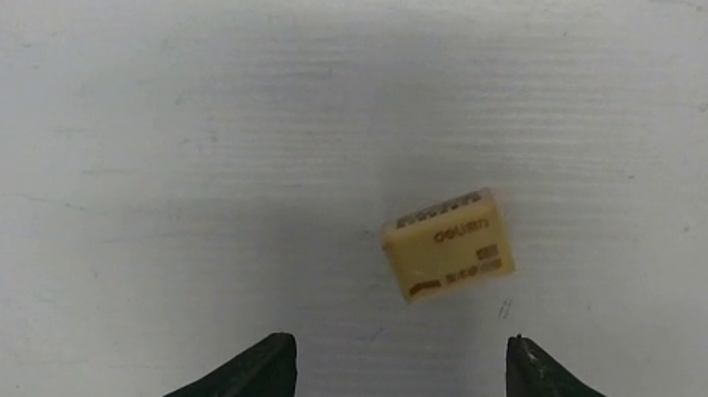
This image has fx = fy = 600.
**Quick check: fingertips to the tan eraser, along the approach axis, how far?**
Approx. 2.8 cm

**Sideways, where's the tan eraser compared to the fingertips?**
1.3 cm right

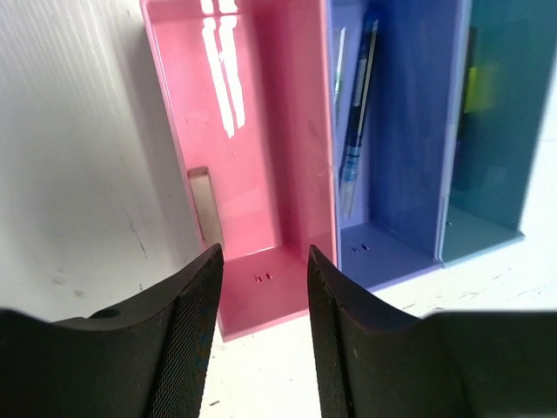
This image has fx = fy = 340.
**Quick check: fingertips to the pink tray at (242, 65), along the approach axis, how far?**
Approx. 11.8 cm

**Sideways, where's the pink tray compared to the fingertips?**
1.7 cm left

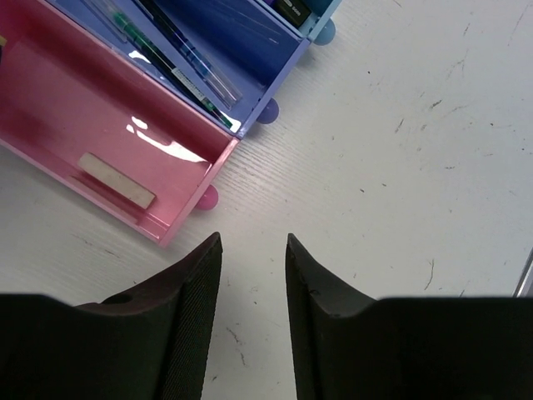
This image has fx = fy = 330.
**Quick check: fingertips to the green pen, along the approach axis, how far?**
Approx. 14.1 cm

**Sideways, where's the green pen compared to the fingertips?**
6.1 cm left

